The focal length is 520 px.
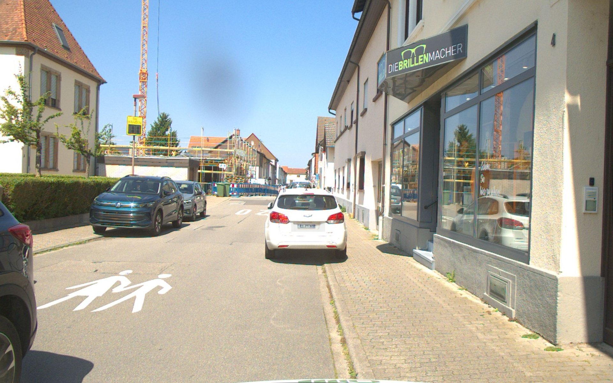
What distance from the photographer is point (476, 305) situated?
669 cm

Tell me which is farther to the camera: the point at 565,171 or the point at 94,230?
the point at 94,230

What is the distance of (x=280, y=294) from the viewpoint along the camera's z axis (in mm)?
7612

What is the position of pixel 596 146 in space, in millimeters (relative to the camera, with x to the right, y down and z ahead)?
(2768, -390, 5003)

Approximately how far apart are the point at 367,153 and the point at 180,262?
11316mm

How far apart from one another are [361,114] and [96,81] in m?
21.6

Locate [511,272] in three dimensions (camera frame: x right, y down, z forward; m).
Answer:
(2.39, 0.95, 6.17)

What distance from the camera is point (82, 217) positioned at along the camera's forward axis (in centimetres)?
1694

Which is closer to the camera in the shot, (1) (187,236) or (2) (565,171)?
(2) (565,171)

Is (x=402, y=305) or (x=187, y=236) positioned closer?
(x=402, y=305)

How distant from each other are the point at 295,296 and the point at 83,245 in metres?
7.09

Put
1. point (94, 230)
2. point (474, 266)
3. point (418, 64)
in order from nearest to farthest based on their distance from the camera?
1. point (474, 266)
2. point (418, 64)
3. point (94, 230)

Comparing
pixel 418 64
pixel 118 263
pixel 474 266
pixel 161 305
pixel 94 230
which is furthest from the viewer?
pixel 94 230

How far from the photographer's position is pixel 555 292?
5.15m

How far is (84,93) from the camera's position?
112 feet

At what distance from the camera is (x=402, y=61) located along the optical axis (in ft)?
30.9

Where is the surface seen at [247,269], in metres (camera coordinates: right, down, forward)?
(-1.19, 1.46, 9.69)

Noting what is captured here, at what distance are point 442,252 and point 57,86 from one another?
28059 millimetres

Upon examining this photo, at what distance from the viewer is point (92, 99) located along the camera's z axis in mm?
34960

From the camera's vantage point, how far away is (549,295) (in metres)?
5.23

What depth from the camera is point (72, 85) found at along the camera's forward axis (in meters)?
31.9

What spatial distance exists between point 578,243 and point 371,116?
48.2 ft

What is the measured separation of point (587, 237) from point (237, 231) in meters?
12.8
